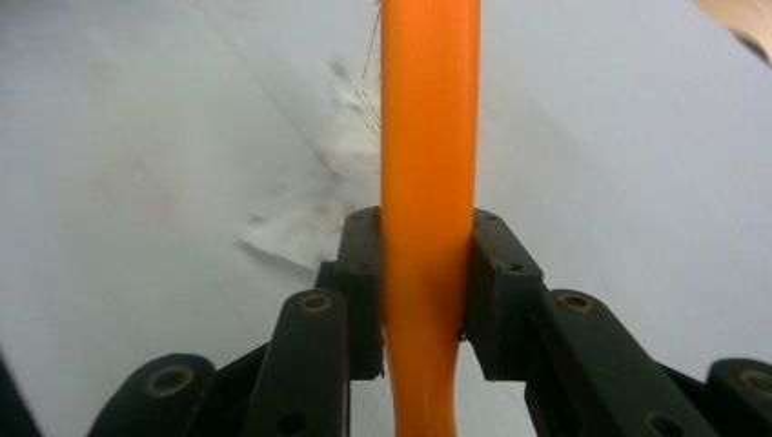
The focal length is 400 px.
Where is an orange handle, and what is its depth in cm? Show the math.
Pixel: (430, 37)
Endpoints: (383, 218), (472, 218)
Size in pixels = 472 − 383 = 89 px
True size ≈ 2.0 cm
Depth = focal length × true size ÷ size in pixels = 400 × 2.0 ÷ 89 = 9.0 cm
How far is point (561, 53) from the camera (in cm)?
27.3
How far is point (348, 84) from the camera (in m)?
0.257
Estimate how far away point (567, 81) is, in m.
0.267
